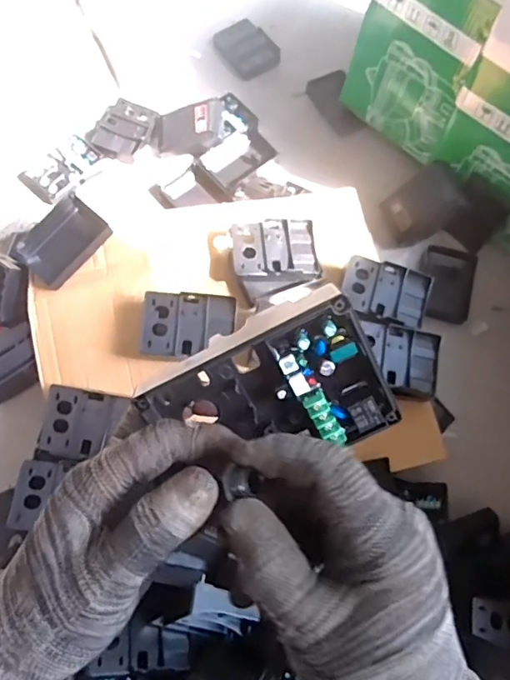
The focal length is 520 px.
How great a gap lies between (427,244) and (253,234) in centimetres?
32.2

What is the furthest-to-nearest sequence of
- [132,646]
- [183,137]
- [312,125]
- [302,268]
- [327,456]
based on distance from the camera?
1. [312,125]
2. [183,137]
3. [302,268]
4. [132,646]
5. [327,456]

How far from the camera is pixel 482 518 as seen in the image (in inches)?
27.41

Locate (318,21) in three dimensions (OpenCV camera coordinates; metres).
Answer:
(0.130, -0.649, 1.058)

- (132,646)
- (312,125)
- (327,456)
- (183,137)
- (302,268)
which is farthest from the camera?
(312,125)

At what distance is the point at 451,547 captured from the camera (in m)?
0.687

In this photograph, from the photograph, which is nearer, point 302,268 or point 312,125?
point 302,268

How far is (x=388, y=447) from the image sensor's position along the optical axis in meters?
0.696

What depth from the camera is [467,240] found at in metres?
0.870

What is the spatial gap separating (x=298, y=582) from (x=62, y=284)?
24.79 inches

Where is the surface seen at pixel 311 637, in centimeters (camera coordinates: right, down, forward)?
(2.3, 12.2, 21.3)

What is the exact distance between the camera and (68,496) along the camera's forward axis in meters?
0.247

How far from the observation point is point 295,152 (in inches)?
40.07

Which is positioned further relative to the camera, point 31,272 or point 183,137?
point 183,137

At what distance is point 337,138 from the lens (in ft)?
3.211

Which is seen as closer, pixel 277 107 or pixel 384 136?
pixel 384 136

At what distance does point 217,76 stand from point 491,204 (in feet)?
1.854

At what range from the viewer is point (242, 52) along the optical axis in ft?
3.281

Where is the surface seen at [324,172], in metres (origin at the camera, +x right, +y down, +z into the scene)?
(0.135, -0.326, 1.010)

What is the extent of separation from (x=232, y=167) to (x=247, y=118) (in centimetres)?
8.8

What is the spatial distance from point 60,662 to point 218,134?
2.811 feet

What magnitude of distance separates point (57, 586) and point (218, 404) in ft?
0.388

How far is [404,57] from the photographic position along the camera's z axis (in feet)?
2.617
